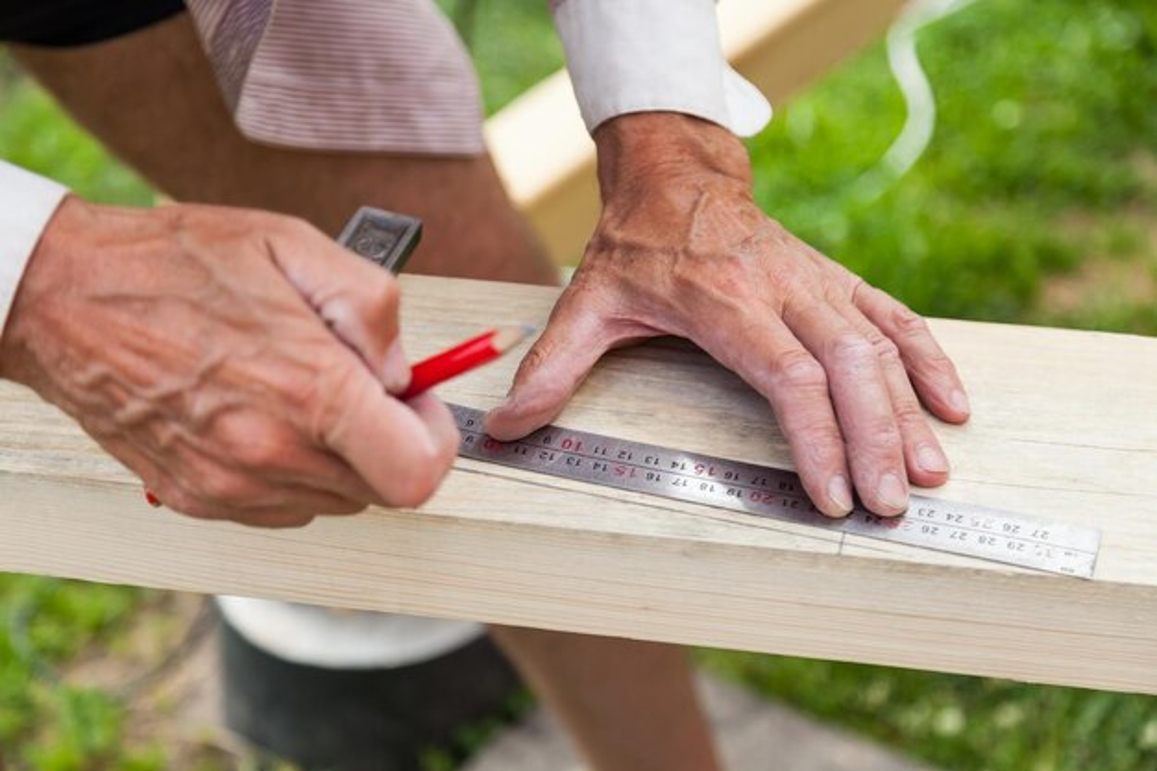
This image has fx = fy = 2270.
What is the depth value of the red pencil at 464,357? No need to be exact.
80 centimetres

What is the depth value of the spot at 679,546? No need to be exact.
87 centimetres

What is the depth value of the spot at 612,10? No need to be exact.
102 centimetres

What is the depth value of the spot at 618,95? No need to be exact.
102 centimetres

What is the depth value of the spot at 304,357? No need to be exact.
79 centimetres

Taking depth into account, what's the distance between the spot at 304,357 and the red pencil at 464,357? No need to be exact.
6 centimetres

